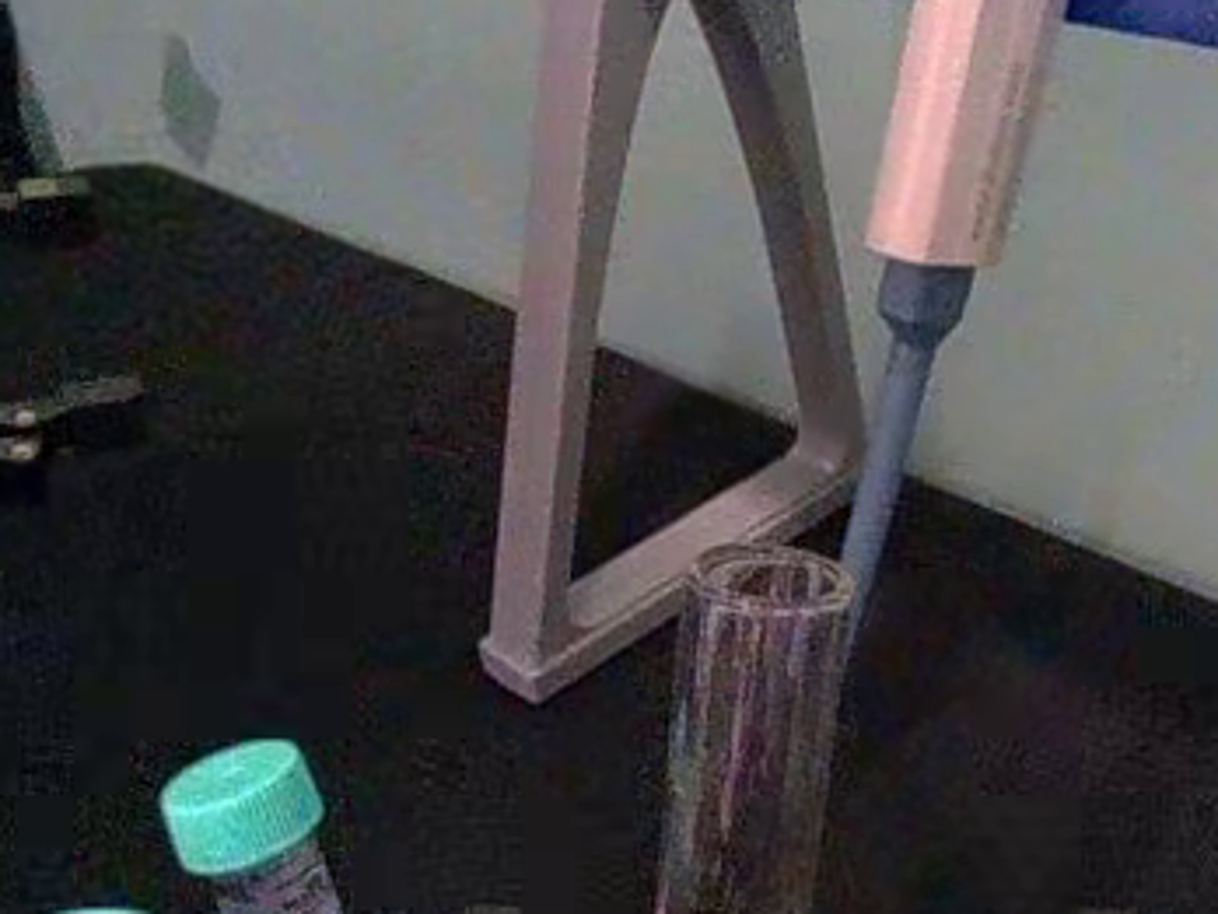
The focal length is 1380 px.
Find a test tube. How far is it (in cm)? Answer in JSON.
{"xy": [764, 618], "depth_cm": 13.7}
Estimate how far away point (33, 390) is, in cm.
58.9
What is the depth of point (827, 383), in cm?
47.5
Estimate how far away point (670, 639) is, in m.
0.435
